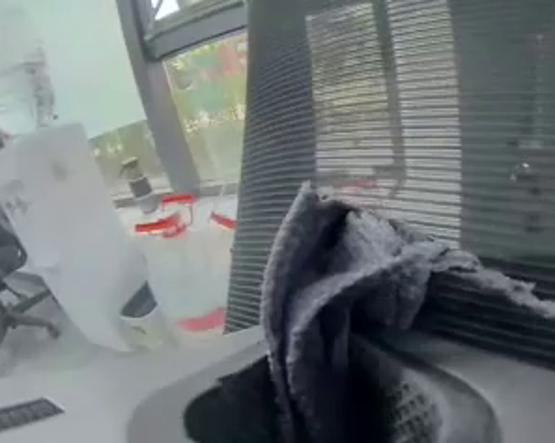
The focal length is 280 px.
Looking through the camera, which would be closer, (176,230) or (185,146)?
(176,230)

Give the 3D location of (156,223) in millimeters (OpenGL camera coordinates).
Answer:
(-318, -9, -733)

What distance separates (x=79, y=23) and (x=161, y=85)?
618mm

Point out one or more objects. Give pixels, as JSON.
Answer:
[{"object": "grey cloth", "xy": [342, 316]}]

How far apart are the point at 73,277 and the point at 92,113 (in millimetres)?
885

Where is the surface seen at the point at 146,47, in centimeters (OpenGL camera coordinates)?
(-56.0, 69.0, -100.7)

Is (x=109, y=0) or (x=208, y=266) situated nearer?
(x=208, y=266)

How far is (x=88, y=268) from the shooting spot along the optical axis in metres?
0.99

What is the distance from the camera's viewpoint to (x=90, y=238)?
988 millimetres

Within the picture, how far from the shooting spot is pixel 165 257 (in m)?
0.85

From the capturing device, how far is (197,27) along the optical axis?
915mm

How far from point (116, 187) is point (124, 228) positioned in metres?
0.57

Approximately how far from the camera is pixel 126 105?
1.24 metres

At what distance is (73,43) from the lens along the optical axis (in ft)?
3.77

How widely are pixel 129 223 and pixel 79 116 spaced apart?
69.3 centimetres

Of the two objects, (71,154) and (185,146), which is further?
(185,146)

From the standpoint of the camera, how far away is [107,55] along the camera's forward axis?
1.12 meters

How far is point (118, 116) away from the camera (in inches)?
50.66
